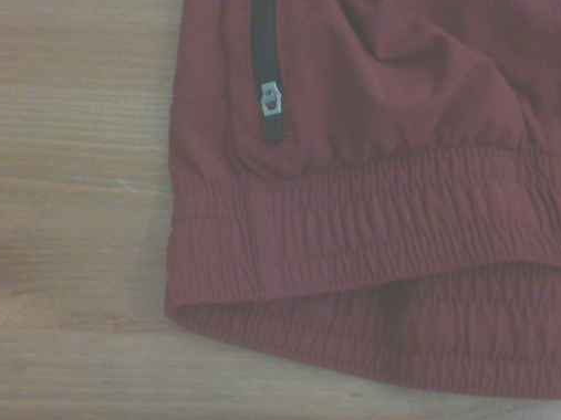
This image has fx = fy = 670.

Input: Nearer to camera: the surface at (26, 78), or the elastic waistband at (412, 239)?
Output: elastic waistband at (412, 239)
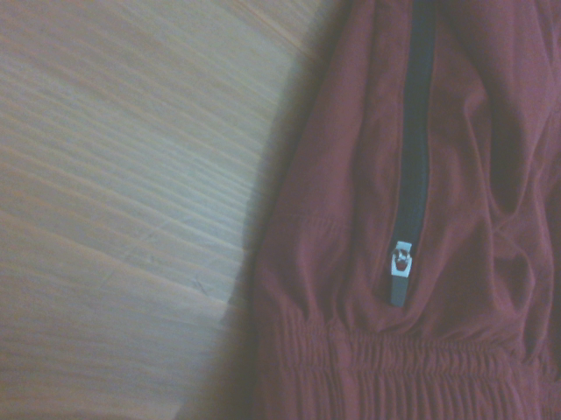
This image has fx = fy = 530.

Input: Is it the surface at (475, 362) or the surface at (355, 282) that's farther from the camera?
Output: surface at (475, 362)
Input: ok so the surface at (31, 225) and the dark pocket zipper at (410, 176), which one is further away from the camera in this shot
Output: dark pocket zipper at (410, 176)
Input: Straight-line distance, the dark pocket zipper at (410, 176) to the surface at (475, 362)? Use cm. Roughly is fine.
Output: 8
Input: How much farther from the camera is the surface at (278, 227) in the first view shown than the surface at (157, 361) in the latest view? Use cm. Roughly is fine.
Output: 8
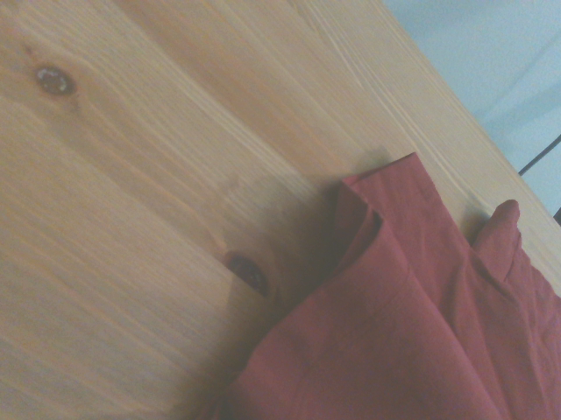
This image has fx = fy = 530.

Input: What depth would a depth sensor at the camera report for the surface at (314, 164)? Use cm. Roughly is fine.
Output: 22
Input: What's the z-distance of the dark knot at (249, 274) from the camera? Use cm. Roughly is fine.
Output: 17
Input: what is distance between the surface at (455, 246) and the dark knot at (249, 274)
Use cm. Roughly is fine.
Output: 11
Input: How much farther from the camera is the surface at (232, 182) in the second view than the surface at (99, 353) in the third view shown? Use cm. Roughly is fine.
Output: 4
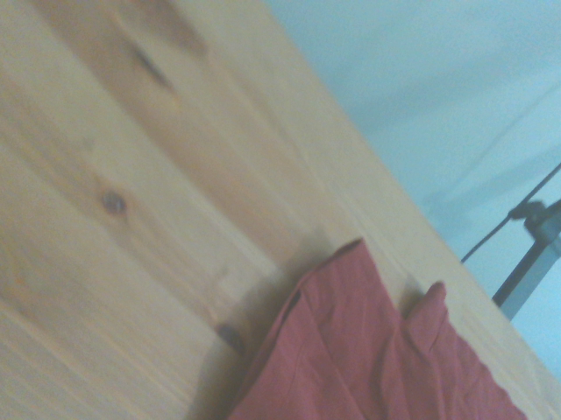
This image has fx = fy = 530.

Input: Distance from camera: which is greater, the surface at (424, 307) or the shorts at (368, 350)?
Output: surface at (424, 307)
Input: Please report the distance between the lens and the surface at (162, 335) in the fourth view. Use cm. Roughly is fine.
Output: 23
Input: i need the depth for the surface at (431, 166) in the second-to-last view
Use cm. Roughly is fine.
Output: 29
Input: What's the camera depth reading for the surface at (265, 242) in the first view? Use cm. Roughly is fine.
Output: 23
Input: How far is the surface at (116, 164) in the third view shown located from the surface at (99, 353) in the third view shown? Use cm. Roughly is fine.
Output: 5
